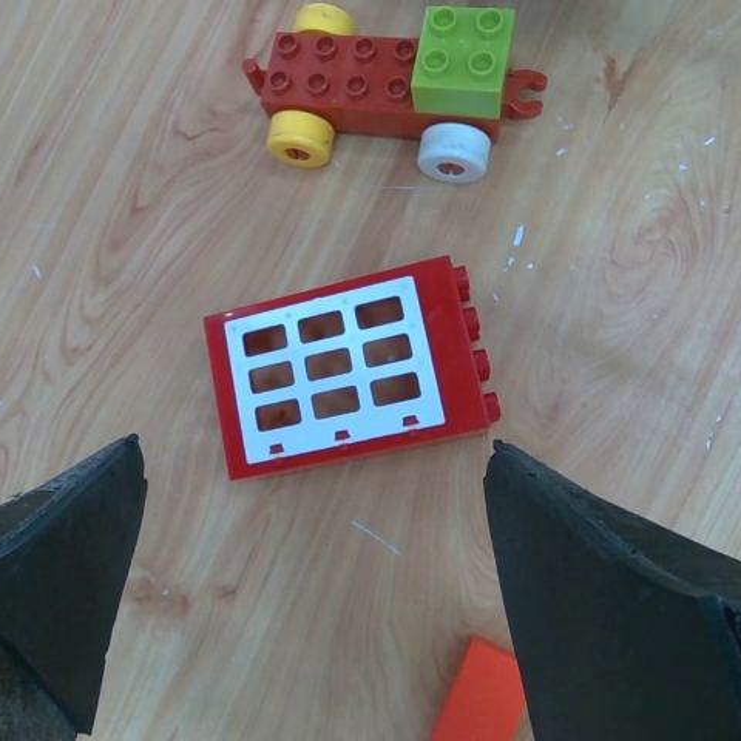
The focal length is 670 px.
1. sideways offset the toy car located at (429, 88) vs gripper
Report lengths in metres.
right by 0.039 metres
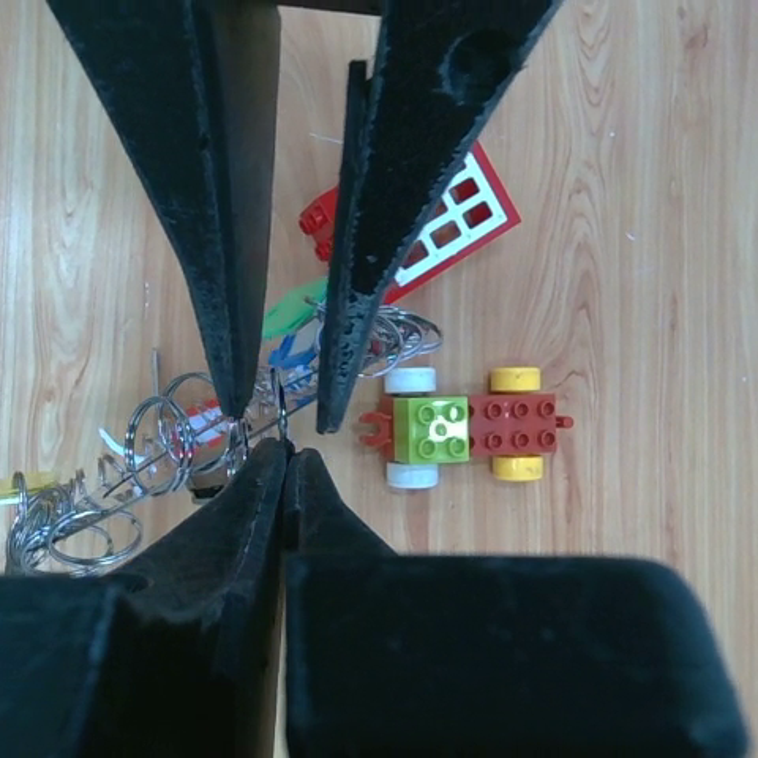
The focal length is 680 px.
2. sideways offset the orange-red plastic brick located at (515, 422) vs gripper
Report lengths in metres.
right by 0.112 metres
